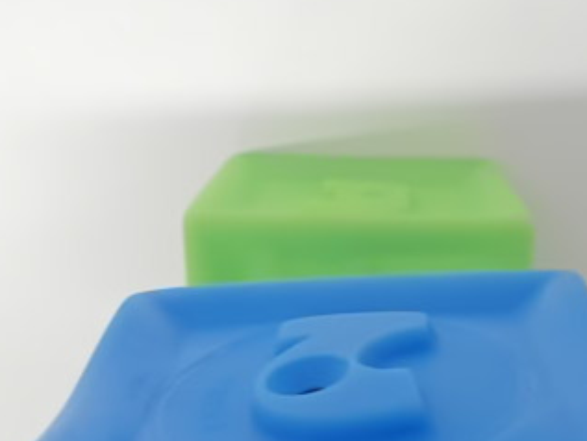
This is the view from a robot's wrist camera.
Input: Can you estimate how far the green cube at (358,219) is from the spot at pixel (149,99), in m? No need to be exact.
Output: 0.07
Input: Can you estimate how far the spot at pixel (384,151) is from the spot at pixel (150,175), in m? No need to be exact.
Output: 0.05
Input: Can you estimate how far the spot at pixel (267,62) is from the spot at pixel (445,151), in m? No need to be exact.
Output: 0.04
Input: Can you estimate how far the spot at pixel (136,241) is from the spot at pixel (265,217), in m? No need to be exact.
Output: 0.06
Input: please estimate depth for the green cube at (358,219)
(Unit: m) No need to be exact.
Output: 0.14
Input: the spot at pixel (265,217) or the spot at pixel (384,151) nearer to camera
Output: spot at pixel (265,217)
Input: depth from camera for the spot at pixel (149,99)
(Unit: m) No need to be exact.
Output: 0.19
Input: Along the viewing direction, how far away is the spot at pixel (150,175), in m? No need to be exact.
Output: 0.19
